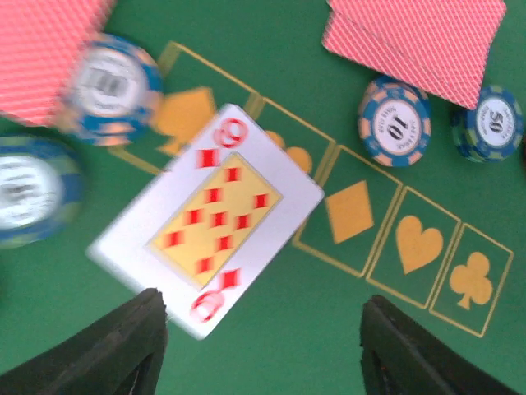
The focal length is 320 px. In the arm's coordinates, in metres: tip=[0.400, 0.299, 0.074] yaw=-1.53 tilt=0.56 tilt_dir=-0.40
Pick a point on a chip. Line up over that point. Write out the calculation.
Chip: pixel (41, 177)
Going straight down, the gripper lands at: (237, 276)
Error right in the image ~ -0.076 m
Error up in the image ~ 0.042 m
Image right, in the arm's axes = (cos(yaw), sin(yaw)) = (cos(-1.53), sin(-1.53)) = (0.041, -0.999)
Image up, in the arm's axes = (-sin(yaw), cos(yaw)) = (0.999, 0.041)
Move = error right * image right + error up * image up = -0.076 * (0.041, -0.999) + 0.042 * (0.999, 0.041) = (0.039, 0.078) m
New position = tip + move = (0.400, 0.299) + (0.039, 0.078) = (0.439, 0.377) m
Length of the move = sqrt(0.039**2 + 0.078**2) = 0.087 m
Lined up before moving (within 0.02 m)? 0.087 >= 0.02, so no
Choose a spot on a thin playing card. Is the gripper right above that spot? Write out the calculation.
Thin playing card: pixel (44, 33)
Going straight down, the gripper lands at: (237, 276)
Error right in the image ~ -0.076 m
Error up in the image ~ 0.095 m
Image right, in the arm's axes = (cos(yaw), sin(yaw)) = (cos(-1.53), sin(-1.53)) = (0.041, -0.999)
Image up, in the arm's axes = (-sin(yaw), cos(yaw)) = (0.999, 0.041)
Move = error right * image right + error up * image up = -0.076 * (0.041, -0.999) + 0.095 * (0.999, 0.041) = (0.092, 0.080) m
New position = tip + move = (0.400, 0.299) + (0.092, 0.080) = (0.492, 0.379) m
Length of the move = sqrt(0.092**2 + 0.080**2) = 0.122 m
Lined up (within 0.02 m)? 0.122 >= 0.02, so no
